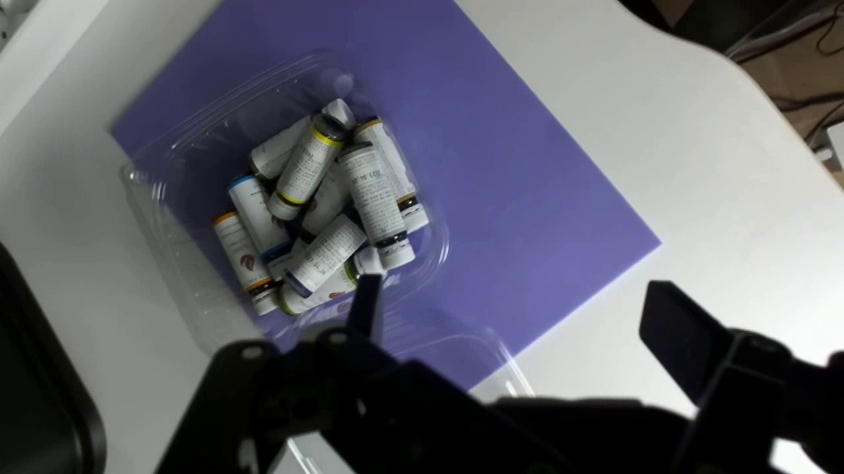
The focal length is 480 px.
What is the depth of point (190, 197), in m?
0.374
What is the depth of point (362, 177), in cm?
29.3
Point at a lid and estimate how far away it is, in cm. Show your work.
Position in the image: (397, 254)
Endpoints: (380, 260), (412, 249)
Apparent size = sqrt((412 - 380)^2 + (260 - 249)^2) = 34 px
Physical size: about 2.1 cm
Distance from the camera = focal length * physical size / apparent size = 480 * 2.1 / 34 = 29.6 cm
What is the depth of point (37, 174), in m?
0.409
